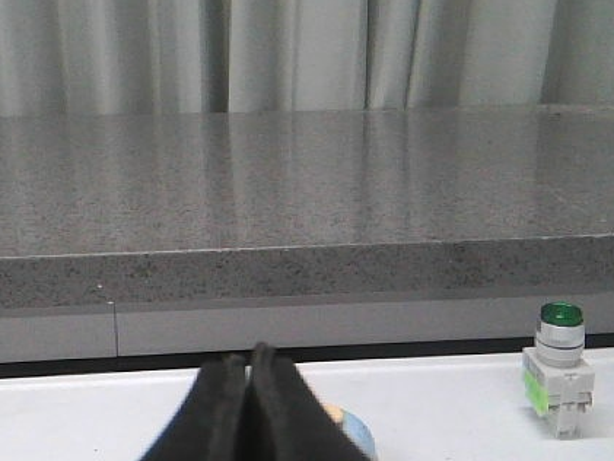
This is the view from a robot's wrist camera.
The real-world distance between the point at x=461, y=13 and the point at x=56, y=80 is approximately 66.6 centimetres.
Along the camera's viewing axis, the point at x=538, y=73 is 121.6 centimetres out.
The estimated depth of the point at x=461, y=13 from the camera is 120.1 centimetres.
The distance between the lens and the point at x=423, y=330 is 56.5 centimetres.
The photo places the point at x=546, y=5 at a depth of 118.4 centimetres.
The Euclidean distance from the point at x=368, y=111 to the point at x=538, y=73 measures 30.2 centimetres.
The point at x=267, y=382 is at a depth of 11.1 centimetres.
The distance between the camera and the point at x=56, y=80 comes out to 113.0 centimetres.
